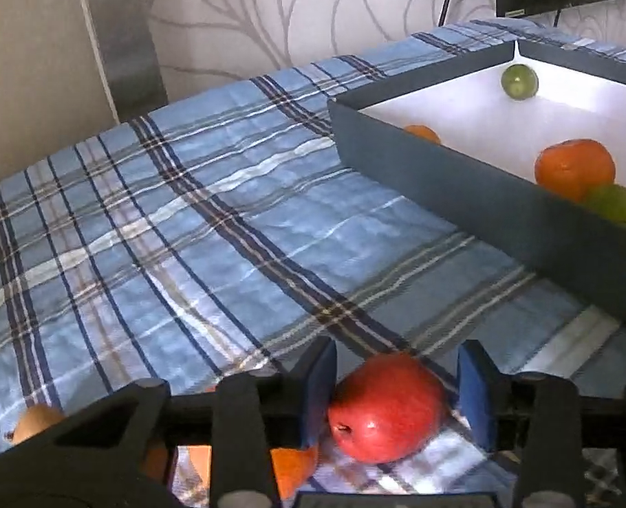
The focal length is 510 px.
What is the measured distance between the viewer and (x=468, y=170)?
0.675 feet

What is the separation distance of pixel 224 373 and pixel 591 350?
0.14 meters

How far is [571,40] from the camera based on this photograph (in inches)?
17.63

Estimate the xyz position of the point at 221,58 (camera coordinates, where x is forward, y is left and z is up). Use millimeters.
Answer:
(534, 107, 213)

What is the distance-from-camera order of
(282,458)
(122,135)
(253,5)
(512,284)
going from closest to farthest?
(282,458) → (512,284) → (122,135) → (253,5)

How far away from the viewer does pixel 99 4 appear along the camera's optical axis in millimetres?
386

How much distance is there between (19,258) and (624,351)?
1.055 feet

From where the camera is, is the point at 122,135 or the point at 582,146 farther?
the point at 122,135

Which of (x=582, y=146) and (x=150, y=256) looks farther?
(x=150, y=256)

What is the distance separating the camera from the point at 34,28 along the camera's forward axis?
1.217ft

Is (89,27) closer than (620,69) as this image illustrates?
No

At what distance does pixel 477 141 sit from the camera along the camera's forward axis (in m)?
0.30

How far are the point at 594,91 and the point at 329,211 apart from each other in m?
0.21

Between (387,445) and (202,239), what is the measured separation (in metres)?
0.17

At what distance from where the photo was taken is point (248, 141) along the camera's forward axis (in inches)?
13.85

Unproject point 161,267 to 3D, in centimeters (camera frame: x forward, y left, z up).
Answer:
(25.5, 7.8, -0.7)

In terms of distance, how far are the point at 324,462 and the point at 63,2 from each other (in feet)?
1.39

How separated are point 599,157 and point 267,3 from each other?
1.448ft

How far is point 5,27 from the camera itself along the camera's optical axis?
1.168 feet

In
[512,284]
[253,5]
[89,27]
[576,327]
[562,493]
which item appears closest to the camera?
[562,493]

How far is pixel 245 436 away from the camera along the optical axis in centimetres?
8.4

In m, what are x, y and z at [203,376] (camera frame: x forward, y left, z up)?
(0.192, 0.043, -0.047)

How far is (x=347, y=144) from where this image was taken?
292mm
